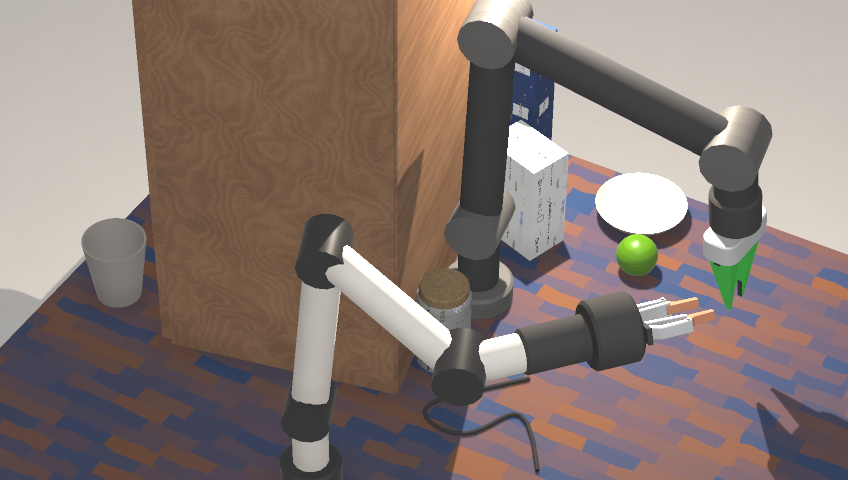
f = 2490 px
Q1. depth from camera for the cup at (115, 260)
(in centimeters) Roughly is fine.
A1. 326 centimeters

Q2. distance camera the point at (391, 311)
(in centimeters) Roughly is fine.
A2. 279 centimeters

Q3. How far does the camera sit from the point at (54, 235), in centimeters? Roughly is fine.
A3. 444 centimeters

